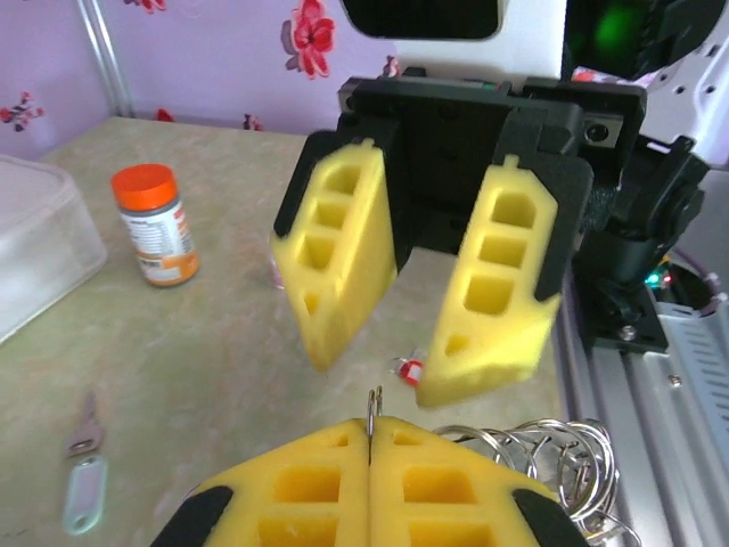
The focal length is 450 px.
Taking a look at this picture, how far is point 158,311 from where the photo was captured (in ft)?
1.358

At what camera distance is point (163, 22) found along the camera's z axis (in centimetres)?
71.7

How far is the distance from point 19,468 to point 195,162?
0.457 meters

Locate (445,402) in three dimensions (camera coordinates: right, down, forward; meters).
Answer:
(0.021, 0.033, 0.114)

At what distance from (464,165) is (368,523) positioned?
11.8 cm

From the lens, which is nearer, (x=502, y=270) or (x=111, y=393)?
(x=502, y=270)

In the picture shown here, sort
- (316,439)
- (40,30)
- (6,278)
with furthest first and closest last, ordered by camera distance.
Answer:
(40,30)
(6,278)
(316,439)

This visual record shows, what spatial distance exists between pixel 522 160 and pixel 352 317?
64mm

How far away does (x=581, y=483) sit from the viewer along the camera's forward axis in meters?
0.288

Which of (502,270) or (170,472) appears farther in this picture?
(170,472)

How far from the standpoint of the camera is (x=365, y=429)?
8.4cm

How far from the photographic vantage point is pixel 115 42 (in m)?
0.753

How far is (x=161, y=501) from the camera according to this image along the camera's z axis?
11.15 inches

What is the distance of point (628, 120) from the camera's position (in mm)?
127

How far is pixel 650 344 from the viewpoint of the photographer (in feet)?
1.242

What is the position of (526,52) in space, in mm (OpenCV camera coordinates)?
(47, -64, 129)

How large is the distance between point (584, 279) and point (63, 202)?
1.620ft
